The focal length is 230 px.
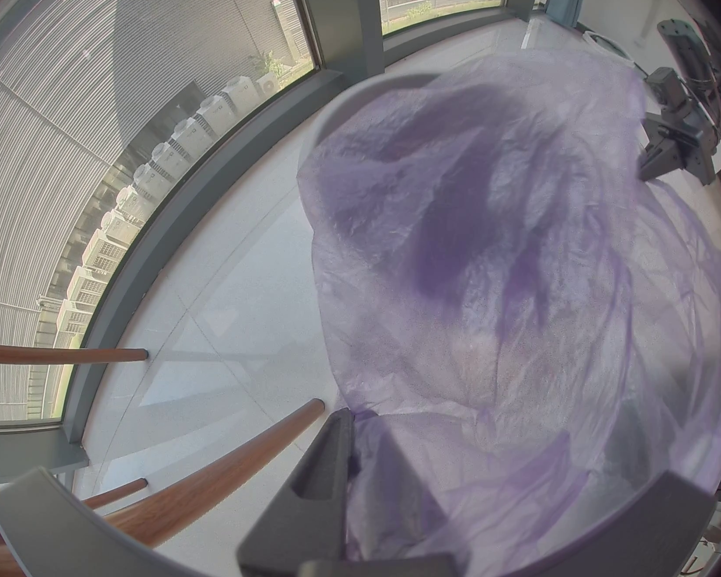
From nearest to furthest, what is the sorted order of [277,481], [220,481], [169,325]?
[220,481]
[277,481]
[169,325]

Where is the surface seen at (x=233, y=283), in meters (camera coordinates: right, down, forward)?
(-0.231, -0.010, 0.378)

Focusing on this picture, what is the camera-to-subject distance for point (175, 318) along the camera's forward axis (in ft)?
1.230

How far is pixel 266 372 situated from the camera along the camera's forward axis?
33.6 centimetres

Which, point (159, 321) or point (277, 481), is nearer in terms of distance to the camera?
point (277, 481)

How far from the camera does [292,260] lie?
0.376m

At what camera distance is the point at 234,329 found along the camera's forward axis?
0.358m

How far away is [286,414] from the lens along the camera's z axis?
0.319 m

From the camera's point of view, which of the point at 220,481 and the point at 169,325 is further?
the point at 169,325

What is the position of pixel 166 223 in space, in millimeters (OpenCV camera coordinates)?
(-406, -142, 373)

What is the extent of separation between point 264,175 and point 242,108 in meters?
0.179

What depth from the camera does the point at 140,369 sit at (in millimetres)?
356

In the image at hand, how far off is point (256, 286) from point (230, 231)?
0.459 ft

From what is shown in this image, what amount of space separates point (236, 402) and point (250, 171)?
469 millimetres

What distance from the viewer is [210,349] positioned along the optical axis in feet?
1.161

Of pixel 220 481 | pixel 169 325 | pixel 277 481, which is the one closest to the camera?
pixel 220 481

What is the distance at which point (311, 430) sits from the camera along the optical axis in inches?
12.58

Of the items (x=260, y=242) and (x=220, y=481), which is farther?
(x=260, y=242)

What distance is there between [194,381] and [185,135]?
19.63 inches

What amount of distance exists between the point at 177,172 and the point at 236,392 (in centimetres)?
47.6

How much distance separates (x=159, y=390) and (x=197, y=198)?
41.1 cm

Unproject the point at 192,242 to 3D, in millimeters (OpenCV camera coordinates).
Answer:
(-357, -101, 410)

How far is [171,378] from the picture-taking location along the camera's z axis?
1.137ft
